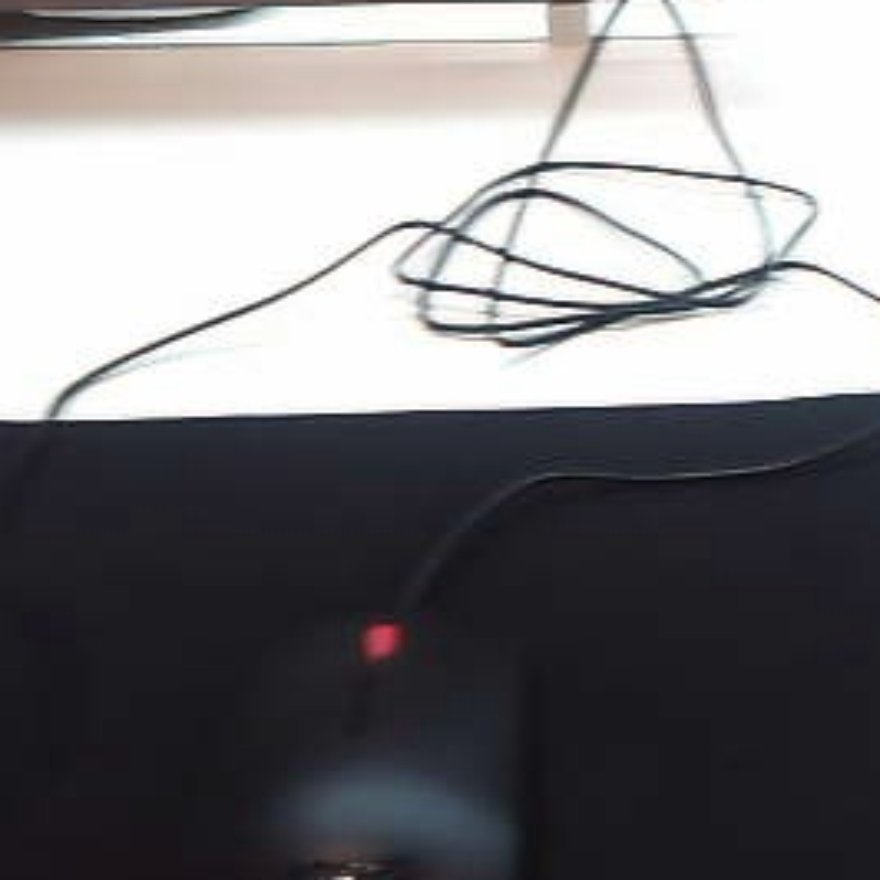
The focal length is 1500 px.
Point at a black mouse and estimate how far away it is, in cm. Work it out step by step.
Location: (358, 832)
Edge pixels: (200, 840), (517, 840)
Size in the image = 517 - 200 = 317 px
Physical size ≈ 5.4 cm
Distance = focal length · physical size / size in the image = 1500 · 5.4 / 317 = 25.6 cm
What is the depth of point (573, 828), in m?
0.290
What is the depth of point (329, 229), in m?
0.540
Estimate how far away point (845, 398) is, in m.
0.421
